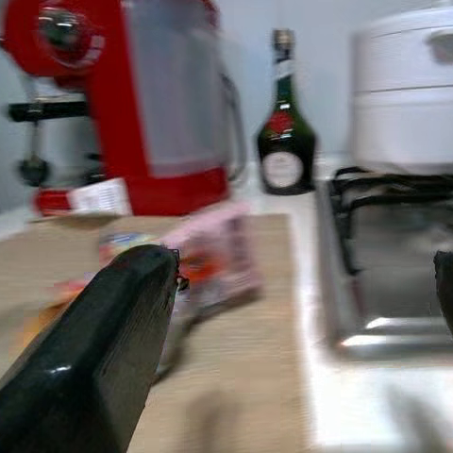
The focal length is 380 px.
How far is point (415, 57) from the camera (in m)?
0.393
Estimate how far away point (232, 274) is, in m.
0.233
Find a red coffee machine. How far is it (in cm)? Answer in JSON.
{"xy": [142, 57], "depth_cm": 43.4}
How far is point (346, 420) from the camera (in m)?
0.152
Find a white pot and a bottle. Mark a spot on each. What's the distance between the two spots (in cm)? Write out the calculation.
White pot: pixel (426, 131), depth ~ 40.7 cm
Bottle: pixel (285, 139), depth ~ 54.2 cm
Offset in the image plane ~ 14.9 cm
Depth offset = 54.2 - 40.7 = 13.5 cm
Total distance = sqrt(offset in the image plane**2 + depth offset**2) = sqrt(14.9**2 + 13.5**2) = 20.1 cm
